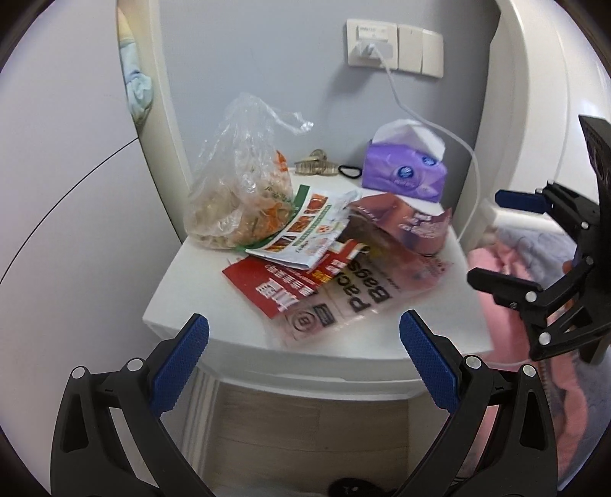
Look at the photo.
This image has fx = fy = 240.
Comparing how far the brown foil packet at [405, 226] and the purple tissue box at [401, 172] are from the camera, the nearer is the brown foil packet.
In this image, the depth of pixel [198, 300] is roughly 9.4 inches.
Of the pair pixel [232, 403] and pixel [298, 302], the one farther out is pixel [232, 403].
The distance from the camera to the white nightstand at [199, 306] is 9.2 inches.
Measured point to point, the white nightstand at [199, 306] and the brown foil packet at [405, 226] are 10.0 inches apart.
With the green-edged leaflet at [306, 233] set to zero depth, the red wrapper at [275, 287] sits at -2.1 inches.
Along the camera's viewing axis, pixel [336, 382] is 11.8 inches out.
